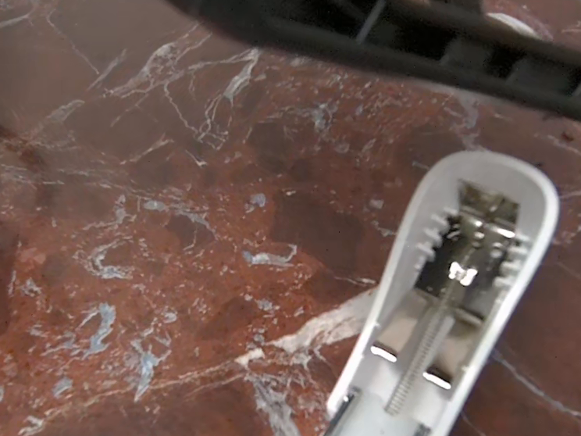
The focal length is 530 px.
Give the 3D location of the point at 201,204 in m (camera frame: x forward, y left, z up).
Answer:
(0.176, 0.030, 0.003)

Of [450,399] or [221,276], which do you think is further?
[221,276]

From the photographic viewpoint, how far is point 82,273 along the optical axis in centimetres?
15.8

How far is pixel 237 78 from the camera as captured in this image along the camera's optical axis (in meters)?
0.231

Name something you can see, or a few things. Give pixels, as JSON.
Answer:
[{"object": "small stapler", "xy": [367, 431]}]

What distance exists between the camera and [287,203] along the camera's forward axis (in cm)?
17.4

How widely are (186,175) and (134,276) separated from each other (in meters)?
0.045

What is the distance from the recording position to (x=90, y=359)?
5.36 inches

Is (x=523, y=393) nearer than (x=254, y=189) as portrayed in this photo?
Yes

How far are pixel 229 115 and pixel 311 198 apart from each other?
0.057 meters

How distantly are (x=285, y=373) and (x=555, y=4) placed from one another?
0.684 ft

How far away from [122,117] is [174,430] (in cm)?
13.5

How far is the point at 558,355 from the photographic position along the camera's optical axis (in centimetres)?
12.7

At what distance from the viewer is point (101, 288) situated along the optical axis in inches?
6.04

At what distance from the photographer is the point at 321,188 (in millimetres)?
177

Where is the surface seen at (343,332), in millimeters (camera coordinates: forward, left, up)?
(136, -14, -29)

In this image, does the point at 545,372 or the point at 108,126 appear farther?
the point at 108,126

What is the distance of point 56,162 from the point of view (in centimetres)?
20.0
